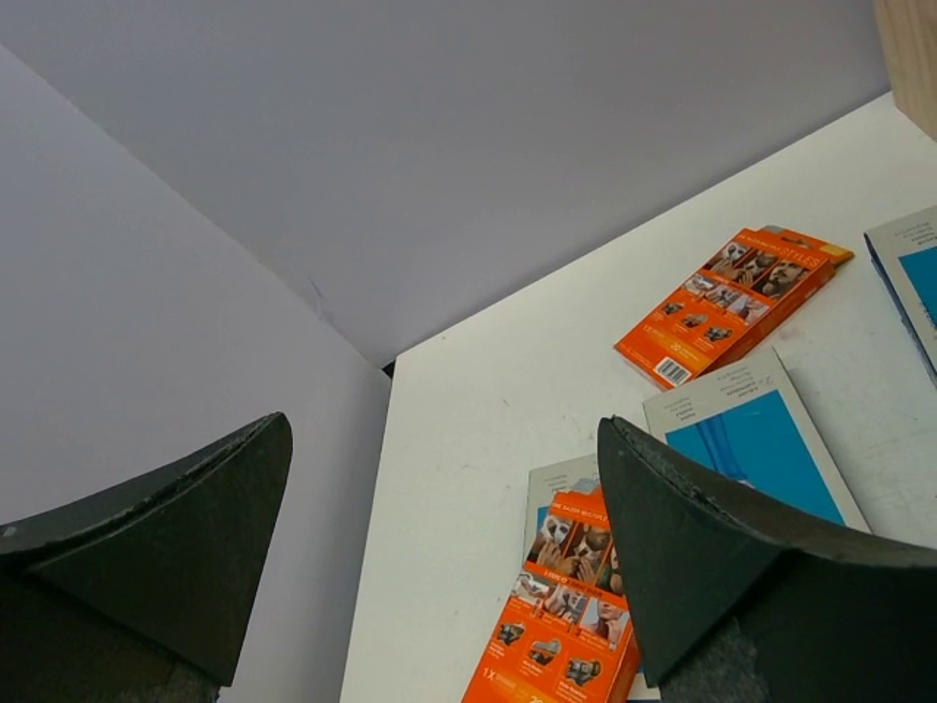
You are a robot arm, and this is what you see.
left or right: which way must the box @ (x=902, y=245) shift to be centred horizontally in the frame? left
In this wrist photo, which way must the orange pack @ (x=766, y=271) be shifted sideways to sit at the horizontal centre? left
